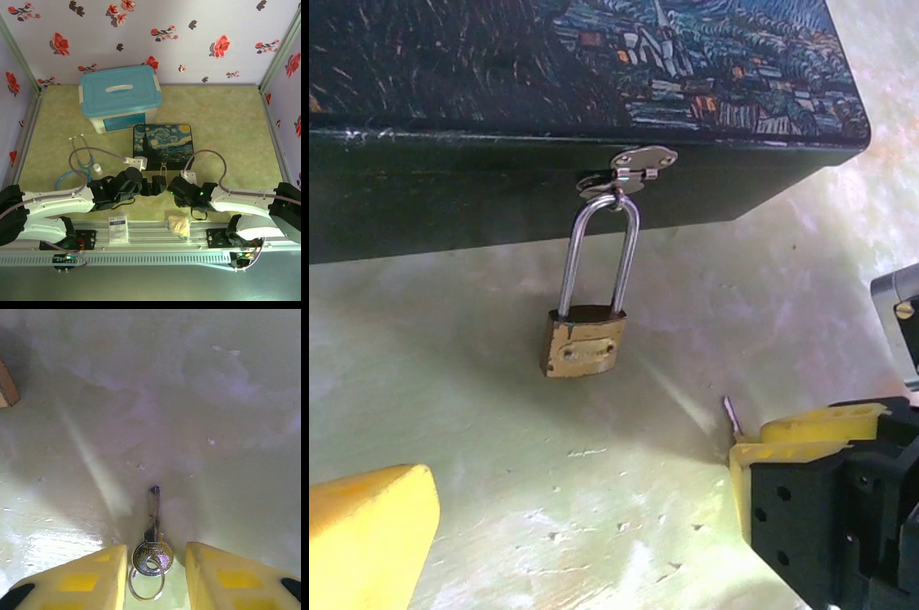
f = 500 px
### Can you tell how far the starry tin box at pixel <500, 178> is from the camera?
Around 0.137 m.

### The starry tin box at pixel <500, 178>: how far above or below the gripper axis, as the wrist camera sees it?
Jog 0.036 m up.

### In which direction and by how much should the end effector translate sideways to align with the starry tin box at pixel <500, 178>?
Just about 0.051 m left.

